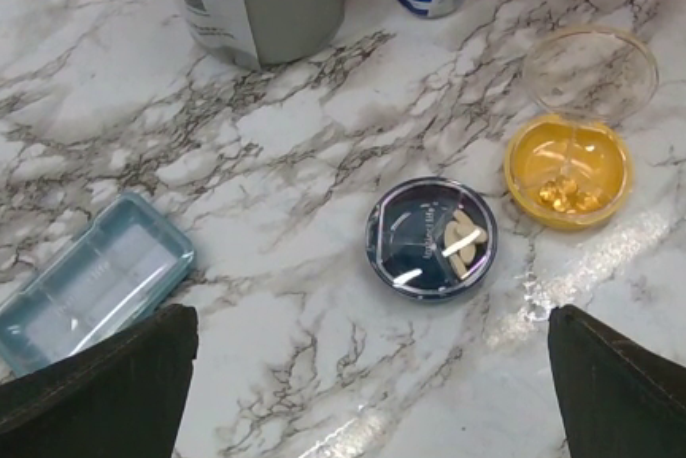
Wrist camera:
lateral correction for the lid at pixel (431, 231):
right
the translucent orange dish at pixel (569, 170) side relative to gripper (left/right):
right
the pale blue translucent tray at pixel (105, 282) side relative to gripper (left/right):
left
TCP to the lid at pixel (431, 231) along tool axis:
15.1 centimeters
